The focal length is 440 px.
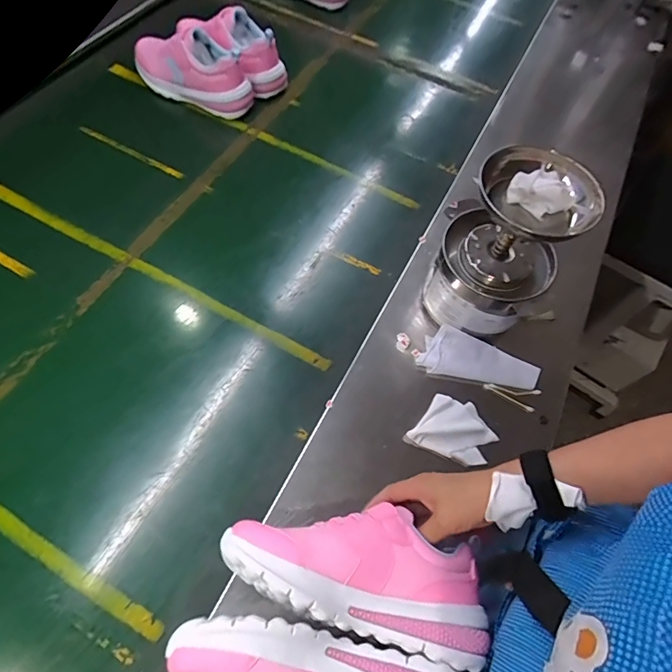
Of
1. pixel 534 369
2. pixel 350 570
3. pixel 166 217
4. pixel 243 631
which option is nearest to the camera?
pixel 243 631

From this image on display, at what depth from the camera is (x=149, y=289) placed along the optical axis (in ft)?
2.076

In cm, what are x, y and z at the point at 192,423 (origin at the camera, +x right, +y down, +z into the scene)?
(-18.1, 11.0, 55.3)

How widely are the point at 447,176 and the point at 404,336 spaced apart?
386mm

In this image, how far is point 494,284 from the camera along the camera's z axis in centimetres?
53.0

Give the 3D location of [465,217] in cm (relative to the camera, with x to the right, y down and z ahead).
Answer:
(16.5, -15.2, 56.3)

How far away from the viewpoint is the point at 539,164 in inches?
18.62

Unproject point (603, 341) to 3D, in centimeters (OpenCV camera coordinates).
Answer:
(68.8, 1.5, 113.4)

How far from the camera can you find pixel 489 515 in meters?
0.395

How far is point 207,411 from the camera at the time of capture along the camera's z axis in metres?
0.564

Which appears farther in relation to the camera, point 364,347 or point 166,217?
point 166,217

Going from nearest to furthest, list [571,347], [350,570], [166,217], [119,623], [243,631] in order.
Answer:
[243,631] → [350,570] → [119,623] → [166,217] → [571,347]

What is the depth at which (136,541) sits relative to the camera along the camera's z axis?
19.00 inches

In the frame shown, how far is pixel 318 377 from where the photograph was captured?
597 mm

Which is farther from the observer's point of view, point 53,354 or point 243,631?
point 53,354

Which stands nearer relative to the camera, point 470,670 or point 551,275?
point 470,670

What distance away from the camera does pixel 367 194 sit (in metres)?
0.761

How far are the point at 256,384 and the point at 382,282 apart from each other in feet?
0.807

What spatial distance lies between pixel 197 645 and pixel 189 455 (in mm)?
226

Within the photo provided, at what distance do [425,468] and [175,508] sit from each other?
295 millimetres

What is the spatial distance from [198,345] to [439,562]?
0.390 meters

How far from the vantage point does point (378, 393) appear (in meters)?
0.561

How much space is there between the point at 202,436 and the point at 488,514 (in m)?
0.342
